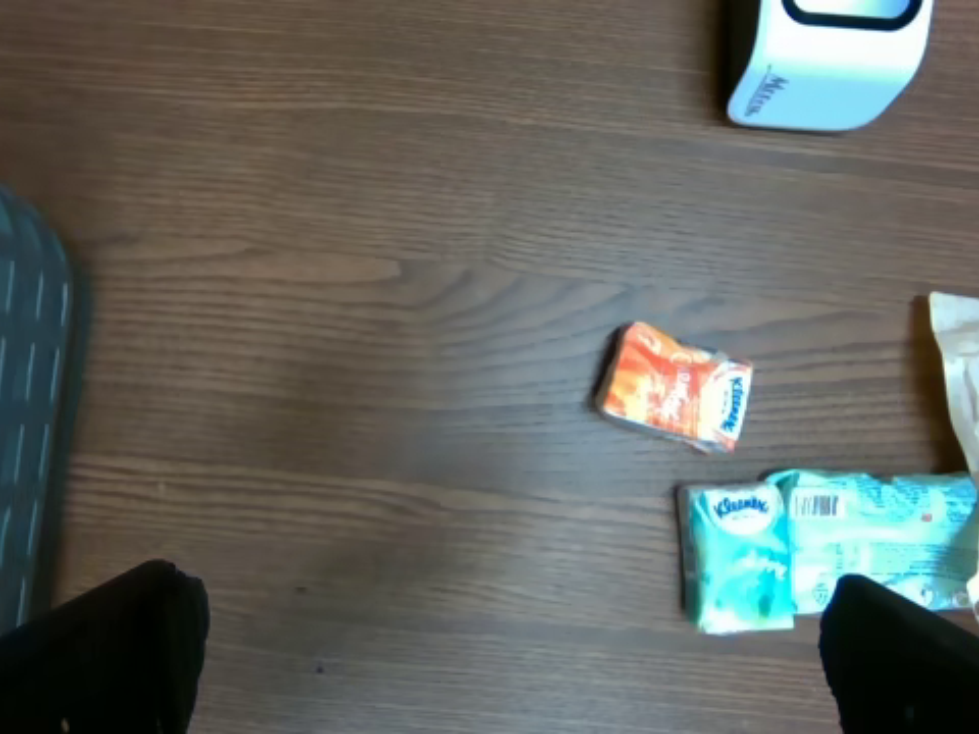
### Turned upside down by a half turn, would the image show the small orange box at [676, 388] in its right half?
No

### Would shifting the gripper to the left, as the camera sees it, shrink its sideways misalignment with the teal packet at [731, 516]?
No

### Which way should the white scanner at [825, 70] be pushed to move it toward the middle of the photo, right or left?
Left

